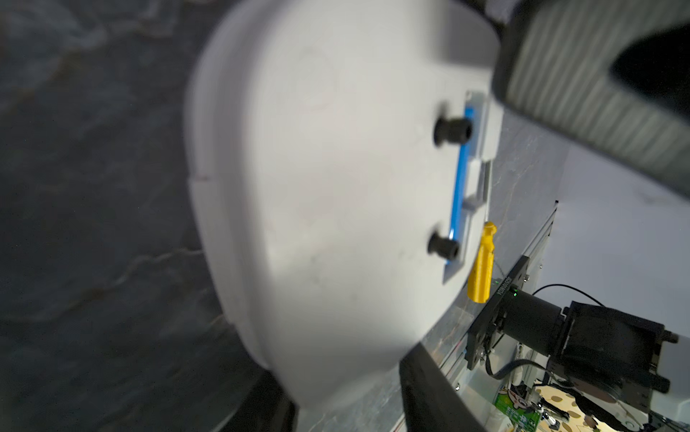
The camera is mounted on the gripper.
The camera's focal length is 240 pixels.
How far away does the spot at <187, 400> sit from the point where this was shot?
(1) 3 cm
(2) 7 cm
(2)

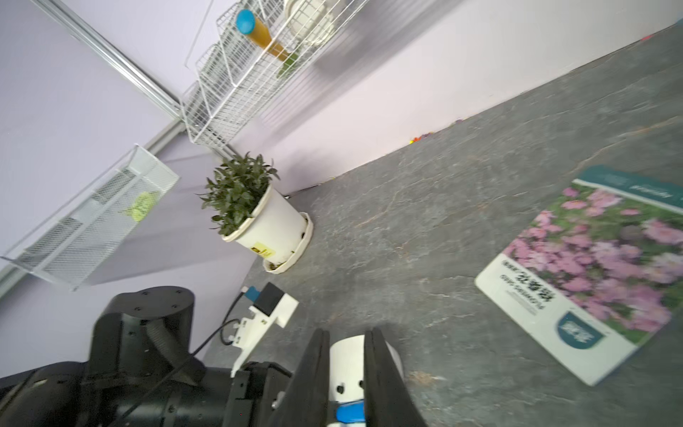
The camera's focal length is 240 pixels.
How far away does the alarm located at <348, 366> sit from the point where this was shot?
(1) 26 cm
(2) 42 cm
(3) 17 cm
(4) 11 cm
(1)

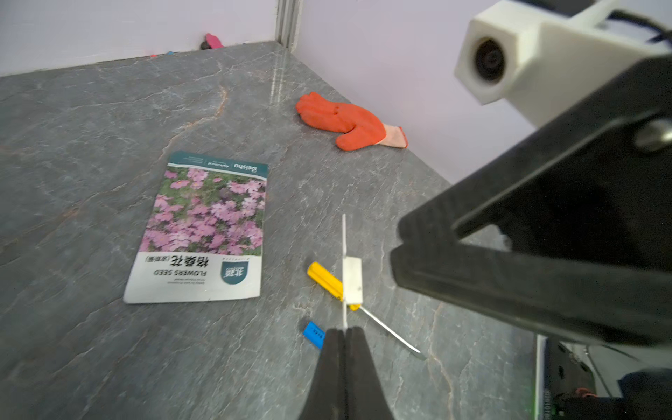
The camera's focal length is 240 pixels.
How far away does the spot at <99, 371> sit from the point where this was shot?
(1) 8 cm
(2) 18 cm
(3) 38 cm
(2)

